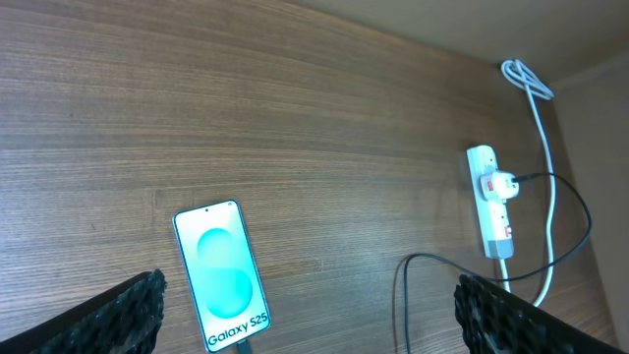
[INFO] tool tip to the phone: 265 mm.
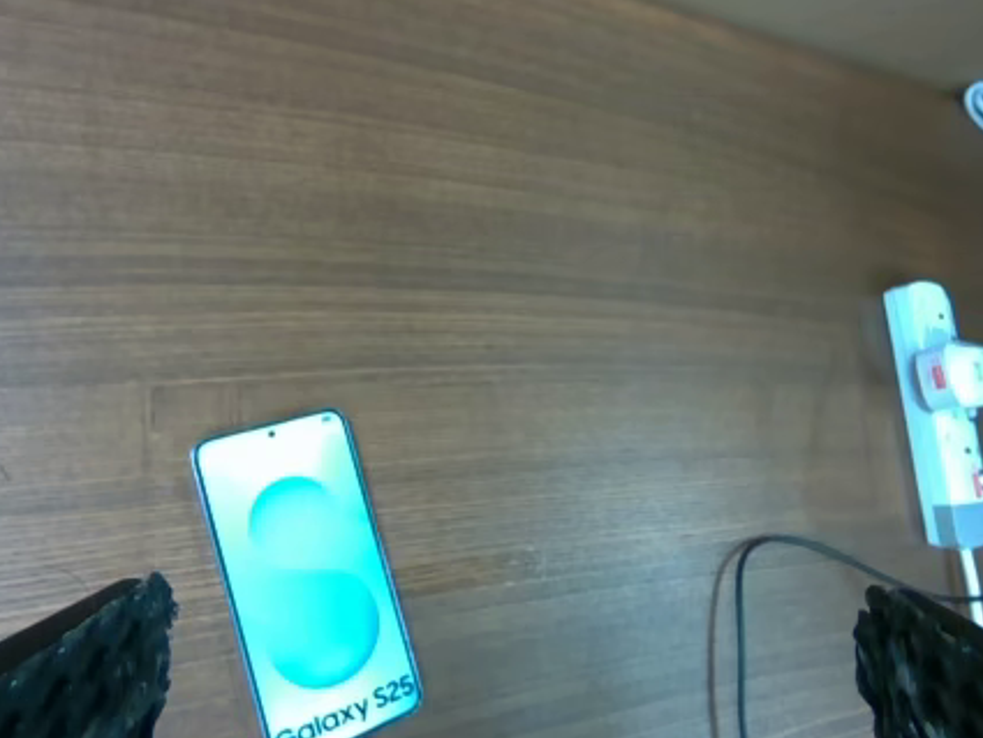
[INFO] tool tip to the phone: 265 mm.
